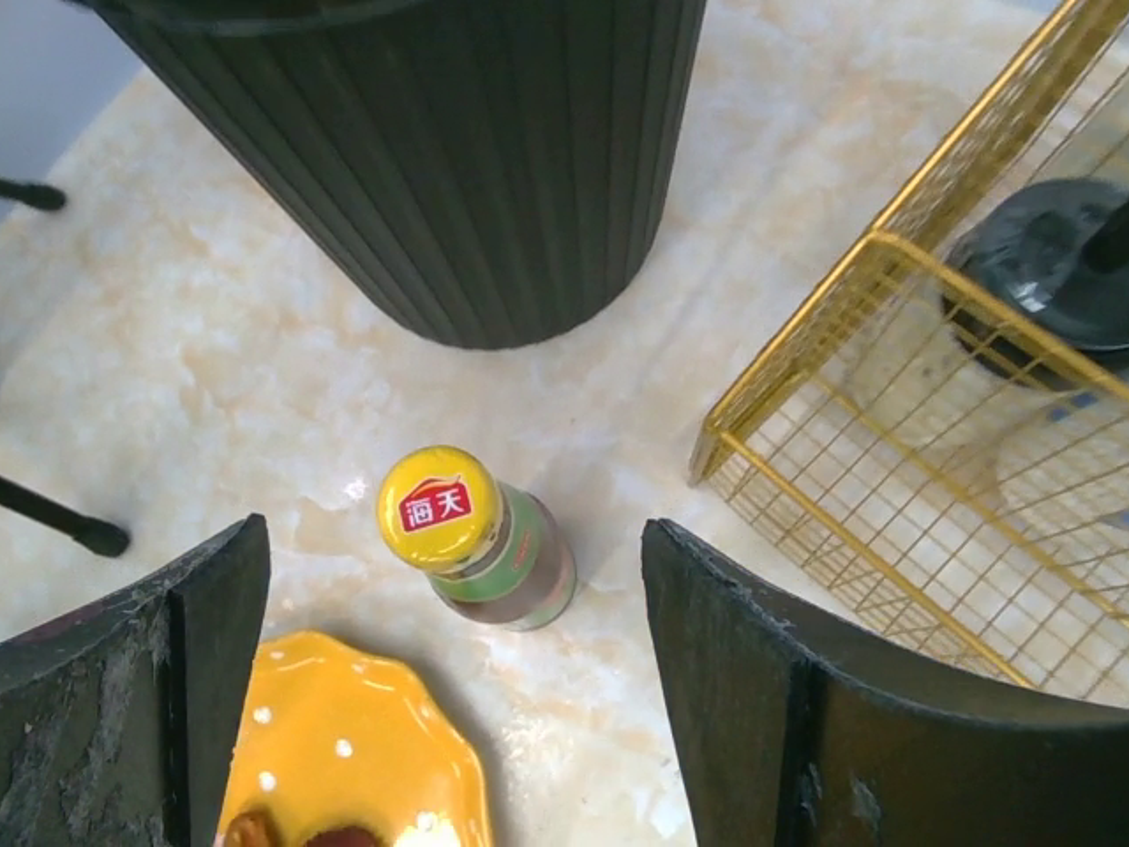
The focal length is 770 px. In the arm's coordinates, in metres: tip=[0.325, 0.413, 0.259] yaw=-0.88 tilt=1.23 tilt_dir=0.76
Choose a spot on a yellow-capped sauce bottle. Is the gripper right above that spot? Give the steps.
Yellow-capped sauce bottle: at (466, 528)
Spot straight below the gripper: (557, 640)
Error right in the picture ≈ -0.007 m
Error up in the picture ≈ 0.012 m
Picture right, in the arm's axes = (cos(yaw), sin(yaw)) = (cos(-0.88), sin(-0.88)) = (0.637, -0.771)
Picture up, in the arm's axes = (-sin(yaw), cos(yaw)) = (0.771, 0.637)
Move = error right × picture right + error up × picture up = -0.007 × (0.637, -0.771) + 0.012 × (0.771, 0.637) = (0.005, 0.013) m
Target = tip + move = (0.325, 0.413) + (0.005, 0.013) = (0.330, 0.426) m
Distance to move = √(0.005² + 0.013²) = 0.014 m
Lined up (within 0.02 m)? 0.014 < 0.02, so yes
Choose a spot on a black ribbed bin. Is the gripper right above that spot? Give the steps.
Black ribbed bin: at (450, 127)
Spot straight below the gripper: (557, 640)
Error right in the picture ≈ -0.009 m
Error up in the picture ≈ 0.124 m
Picture right, in the arm's axes = (cos(yaw), sin(yaw)) = (cos(-0.88), sin(-0.88)) = (0.637, -0.771)
Picture up, in the arm's axes = (-sin(yaw), cos(yaw)) = (0.771, 0.637)
Move = error right × picture right + error up × picture up = -0.009 × (0.637, -0.771) + 0.124 × (0.771, 0.637) = (0.090, 0.086) m
Target = tip + move = (0.325, 0.413) + (0.090, 0.086) = (0.415, 0.499) m
Distance to move = √(0.090² + 0.086²) = 0.124 m
Lined up (within 0.02 m)? 0.124 ≥ 0.02, so no
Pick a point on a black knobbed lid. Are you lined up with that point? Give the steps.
Black knobbed lid: at (1080, 254)
Spot straight below the gripper: (557, 640)
Error right in the picture ≈ 0.170 m
Error up in the picture ≈ 0.093 m
Picture right, in the arm's axes = (cos(yaw), sin(yaw)) = (cos(-0.88), sin(-0.88)) = (0.637, -0.771)
Picture up, in the arm's axes = (-sin(yaw), cos(yaw)) = (0.771, 0.637)
Move = error right × picture right + error up × picture up = 0.170 × (0.637, -0.771) + 0.093 × (0.771, 0.637) = (0.180, -0.072) m
Target = tip + move = (0.325, 0.413) + (0.180, -0.072) = (0.505, 0.341) m
Distance to move = √(0.180² + (-0.072)²) = 0.194 m
Lined up (within 0.02 m)? 0.194 ≥ 0.02, so no
